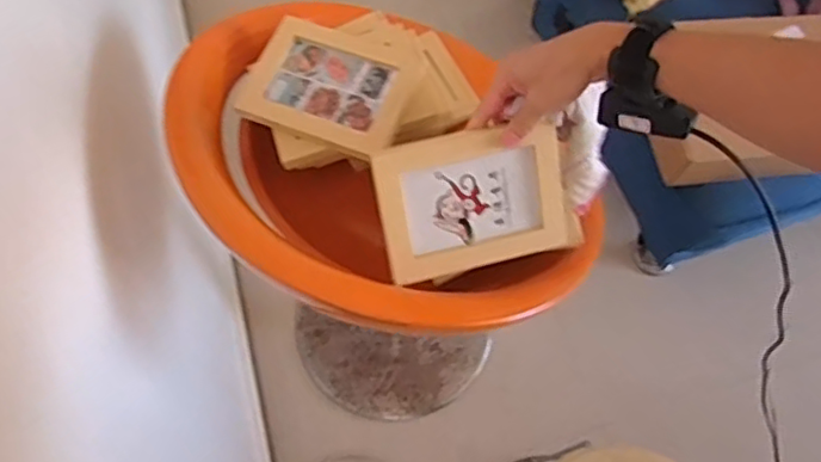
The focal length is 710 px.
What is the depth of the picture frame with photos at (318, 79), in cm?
71.1
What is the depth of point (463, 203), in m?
0.605
